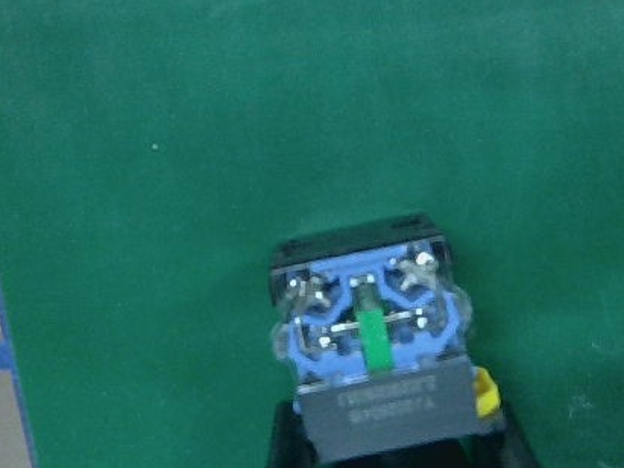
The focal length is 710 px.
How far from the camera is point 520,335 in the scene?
15.3cm

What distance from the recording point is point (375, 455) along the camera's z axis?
0.466ft

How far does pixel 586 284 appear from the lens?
0.490 feet

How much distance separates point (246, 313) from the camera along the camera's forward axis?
15.4 centimetres

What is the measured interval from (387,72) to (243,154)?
0.034 meters

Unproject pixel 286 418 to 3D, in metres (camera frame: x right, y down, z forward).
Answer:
(-0.005, 0.038, 0.150)

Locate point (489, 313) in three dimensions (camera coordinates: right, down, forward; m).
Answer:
(0.038, 0.017, 0.152)

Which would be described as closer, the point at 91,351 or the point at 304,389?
the point at 304,389

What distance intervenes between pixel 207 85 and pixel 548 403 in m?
0.100

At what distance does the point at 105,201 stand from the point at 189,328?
0.033 metres

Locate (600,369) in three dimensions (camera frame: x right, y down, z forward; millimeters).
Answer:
(63, 30, 153)

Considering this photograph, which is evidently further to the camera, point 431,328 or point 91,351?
point 91,351

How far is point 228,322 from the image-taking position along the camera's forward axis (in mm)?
155

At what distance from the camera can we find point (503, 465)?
13.1 cm

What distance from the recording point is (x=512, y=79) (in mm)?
141

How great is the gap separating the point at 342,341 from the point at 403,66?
0.184ft

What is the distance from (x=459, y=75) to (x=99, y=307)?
0.091 m

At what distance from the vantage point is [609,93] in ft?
0.459

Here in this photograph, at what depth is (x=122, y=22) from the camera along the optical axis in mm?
142

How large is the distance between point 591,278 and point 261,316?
7.1 centimetres
